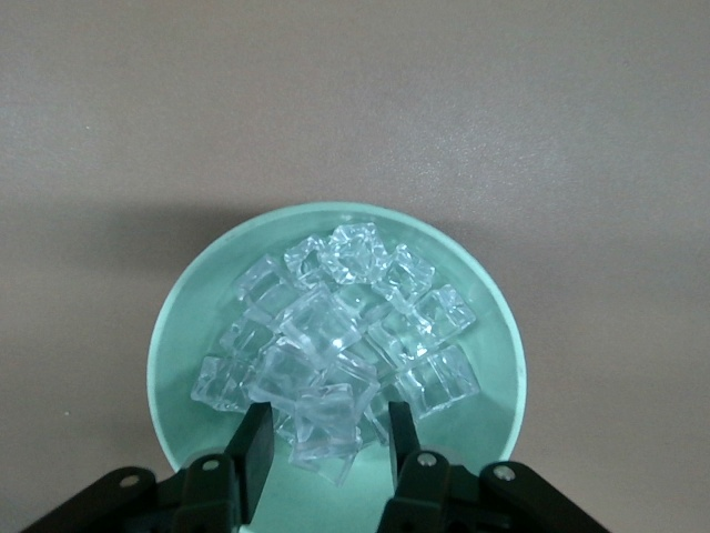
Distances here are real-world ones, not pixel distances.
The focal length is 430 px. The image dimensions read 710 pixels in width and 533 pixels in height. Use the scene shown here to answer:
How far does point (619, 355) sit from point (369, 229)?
0.449 ft

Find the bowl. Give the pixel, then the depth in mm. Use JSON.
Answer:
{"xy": [179, 333], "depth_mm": 156}

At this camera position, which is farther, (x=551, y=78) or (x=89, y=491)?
(x=551, y=78)

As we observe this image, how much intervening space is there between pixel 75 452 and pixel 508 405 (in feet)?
0.685

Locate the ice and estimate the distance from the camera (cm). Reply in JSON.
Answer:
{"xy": [333, 416], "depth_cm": 17.2}

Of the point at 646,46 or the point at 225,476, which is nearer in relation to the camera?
the point at 225,476

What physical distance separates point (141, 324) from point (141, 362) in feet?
0.062

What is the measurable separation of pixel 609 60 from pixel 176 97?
0.608ft

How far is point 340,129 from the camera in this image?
18.6 centimetres

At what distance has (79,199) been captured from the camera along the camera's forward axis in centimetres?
19.3

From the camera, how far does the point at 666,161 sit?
0.185 m

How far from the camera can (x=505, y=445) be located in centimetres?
14.9

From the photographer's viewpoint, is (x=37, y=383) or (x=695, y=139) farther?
(x=37, y=383)

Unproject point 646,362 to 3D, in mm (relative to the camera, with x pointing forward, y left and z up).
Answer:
(200, -136, -44)

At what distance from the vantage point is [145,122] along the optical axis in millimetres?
187

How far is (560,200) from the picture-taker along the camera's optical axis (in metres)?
0.189

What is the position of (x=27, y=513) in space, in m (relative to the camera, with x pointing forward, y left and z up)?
(0.219, 0.169, -0.126)

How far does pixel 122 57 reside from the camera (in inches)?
7.21

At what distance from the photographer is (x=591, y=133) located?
0.184m
